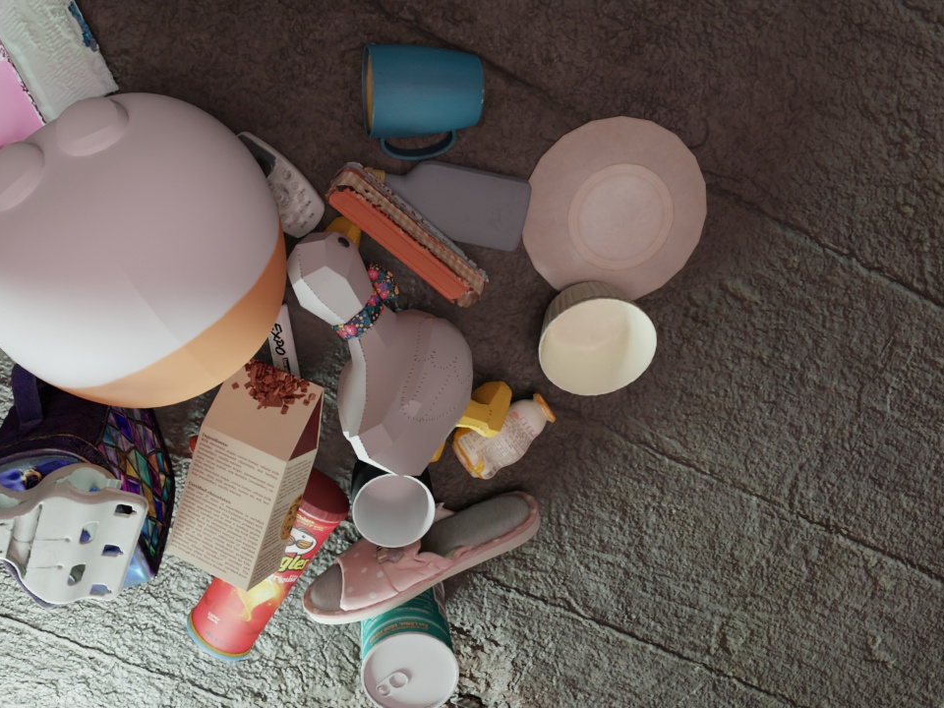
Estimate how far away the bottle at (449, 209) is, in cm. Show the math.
Opposite edges: (384, 182), (527, 212)
Actual size across the line of sight ≈ 14.2 cm
Size in pixels = sqrt((527 - 384)^2 + (212 - 182)^2) = 146 px
Focal length ≈ 900 px
Distance = focal length * actual size / size in pixels = 900 * 14.2 / 146 = 87.5 cm
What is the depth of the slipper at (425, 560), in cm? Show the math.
Opposite edges: (303, 607), (537, 502)
Actual size across the line of sight ≈ 27.6 cm
Size in pixels = sqrt((537 - 303)^2 + (607 - 502)^2) = 256 px
Distance = focal length * actual size / size in pixels = 900 * 27.6 / 256 = 97.0 cm
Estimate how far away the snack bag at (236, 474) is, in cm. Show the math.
Opposite edges: (281, 371), (213, 576)
Actual size across the line of sight ≈ 21.2 cm
Size in pixels = sqrt((281 - 213)^2 + (576 - 371)^2) = 216 px
Distance = focal length * actual size / size in pixels = 900 * 21.2 / 216 = 88.3 cm
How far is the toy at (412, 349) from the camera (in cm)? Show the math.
Opposite edges: (313, 233), (490, 436)
Actual size across the line of sight ≈ 25.7 cm
Size in pixels = sqrt((490 - 313)^2 + (436 - 233)^2) = 269 px
Distance = focal length * actual size / size in pixels = 900 * 25.7 / 269 = 86.0 cm
